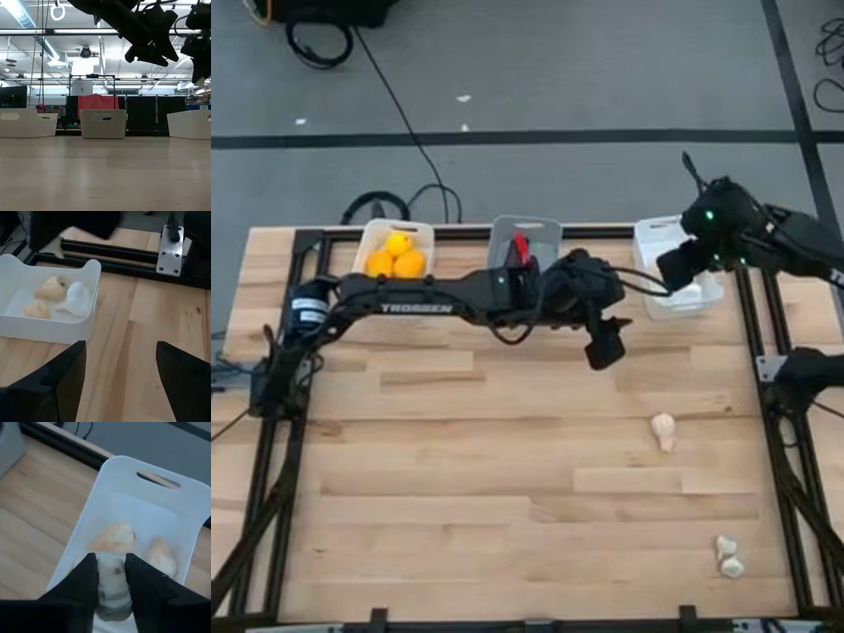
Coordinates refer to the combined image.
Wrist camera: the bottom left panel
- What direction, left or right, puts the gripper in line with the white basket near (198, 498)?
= right
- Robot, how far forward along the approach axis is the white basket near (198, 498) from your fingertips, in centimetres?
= 13.2
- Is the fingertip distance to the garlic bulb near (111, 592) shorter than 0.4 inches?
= no
